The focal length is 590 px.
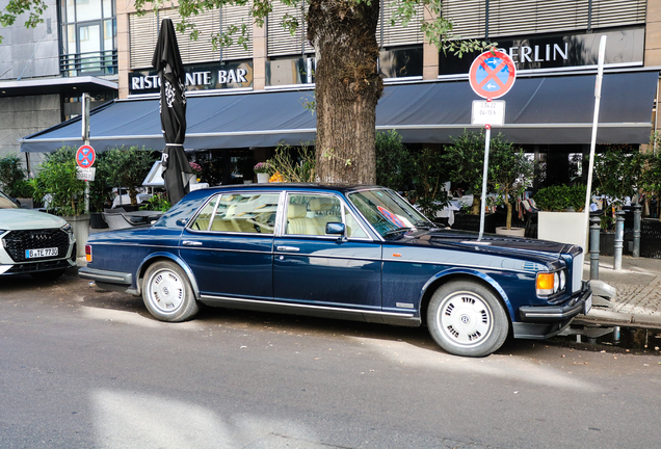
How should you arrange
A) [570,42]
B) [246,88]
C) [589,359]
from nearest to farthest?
[589,359]
[570,42]
[246,88]

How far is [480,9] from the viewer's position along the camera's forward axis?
14.7 meters

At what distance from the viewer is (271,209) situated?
236 inches

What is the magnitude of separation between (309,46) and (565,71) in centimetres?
698

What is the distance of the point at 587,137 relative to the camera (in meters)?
10.8

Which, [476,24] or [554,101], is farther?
[476,24]

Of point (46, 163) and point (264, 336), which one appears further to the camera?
point (46, 163)

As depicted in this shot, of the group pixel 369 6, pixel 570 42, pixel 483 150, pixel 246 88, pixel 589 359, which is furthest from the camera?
pixel 246 88

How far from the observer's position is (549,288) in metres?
4.89

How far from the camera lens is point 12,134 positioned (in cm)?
2192

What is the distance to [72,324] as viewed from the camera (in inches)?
249

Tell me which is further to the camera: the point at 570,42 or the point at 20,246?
the point at 570,42

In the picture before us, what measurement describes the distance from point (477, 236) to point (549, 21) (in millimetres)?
10295

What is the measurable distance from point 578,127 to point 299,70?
845cm

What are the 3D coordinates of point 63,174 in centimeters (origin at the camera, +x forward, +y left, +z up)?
(1118, 504, 95)

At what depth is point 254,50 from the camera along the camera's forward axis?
17422mm

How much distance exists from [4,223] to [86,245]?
209 cm

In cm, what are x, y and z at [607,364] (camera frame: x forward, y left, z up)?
(504, -236, -119)

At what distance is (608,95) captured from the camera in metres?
12.1

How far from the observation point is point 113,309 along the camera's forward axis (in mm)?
7145

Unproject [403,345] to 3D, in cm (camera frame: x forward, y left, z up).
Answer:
(554, -69, -114)

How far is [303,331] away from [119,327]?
196 cm

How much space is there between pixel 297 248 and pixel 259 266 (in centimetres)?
47
